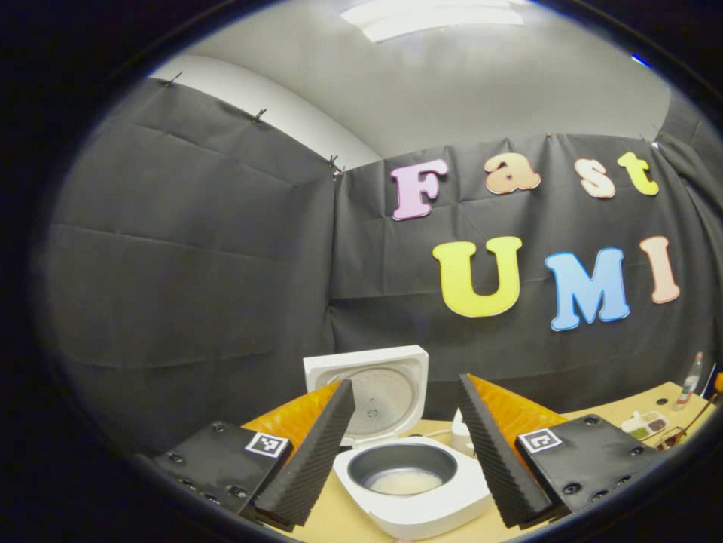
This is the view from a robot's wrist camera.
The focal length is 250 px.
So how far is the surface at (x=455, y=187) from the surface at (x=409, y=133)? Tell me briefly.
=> They're about 1993 mm apart.
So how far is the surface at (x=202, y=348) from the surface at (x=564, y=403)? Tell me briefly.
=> They're about 1252 mm apart.
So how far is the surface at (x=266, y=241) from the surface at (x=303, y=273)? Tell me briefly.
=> They're about 245 mm apart.
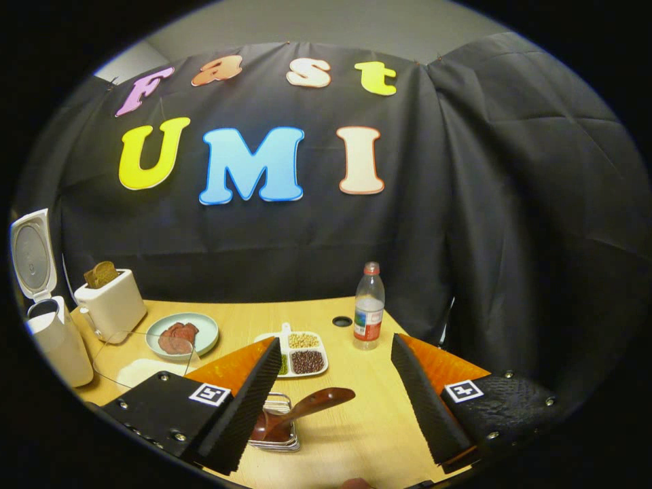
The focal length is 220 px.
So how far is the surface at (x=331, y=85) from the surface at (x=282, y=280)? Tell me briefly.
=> They're about 883 mm apart.
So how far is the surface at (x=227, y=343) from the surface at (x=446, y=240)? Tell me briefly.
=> They're about 783 mm apart.
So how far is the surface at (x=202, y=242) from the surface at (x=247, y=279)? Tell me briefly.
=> They're about 216 mm apart.
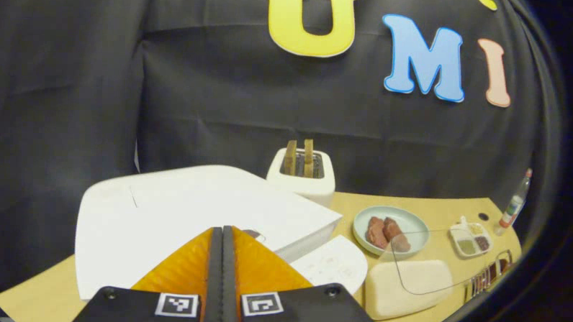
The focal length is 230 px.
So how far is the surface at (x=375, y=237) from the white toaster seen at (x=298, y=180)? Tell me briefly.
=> They're about 260 mm apart.
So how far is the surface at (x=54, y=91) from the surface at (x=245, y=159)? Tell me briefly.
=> They're about 718 mm apart.
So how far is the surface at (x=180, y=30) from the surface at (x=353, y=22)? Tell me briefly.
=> They're about 641 mm apart.
